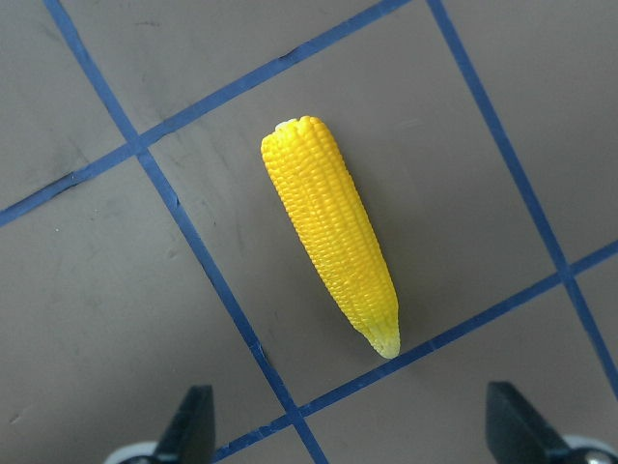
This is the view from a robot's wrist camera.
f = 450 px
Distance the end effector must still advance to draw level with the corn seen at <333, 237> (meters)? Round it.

0.14

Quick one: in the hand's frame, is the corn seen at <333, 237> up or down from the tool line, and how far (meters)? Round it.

0.04 up

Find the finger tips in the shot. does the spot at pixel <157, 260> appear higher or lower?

higher

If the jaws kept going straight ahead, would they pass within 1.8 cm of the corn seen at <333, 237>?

no

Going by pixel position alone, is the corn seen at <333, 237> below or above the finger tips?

above

